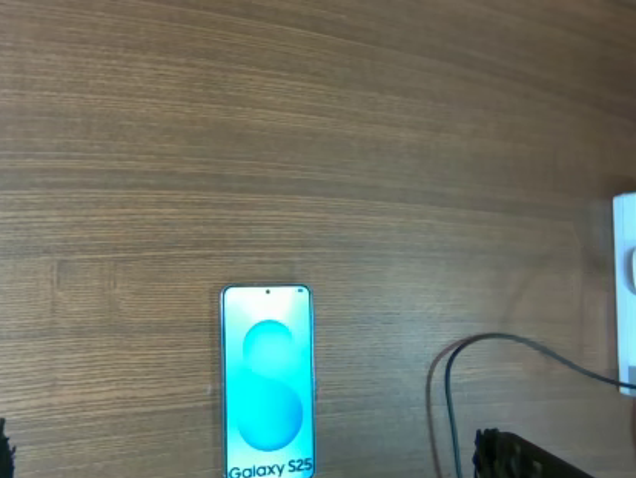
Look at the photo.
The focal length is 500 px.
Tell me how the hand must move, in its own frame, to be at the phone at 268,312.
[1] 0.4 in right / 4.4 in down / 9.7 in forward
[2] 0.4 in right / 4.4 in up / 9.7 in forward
1

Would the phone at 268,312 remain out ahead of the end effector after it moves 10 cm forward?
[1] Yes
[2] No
1

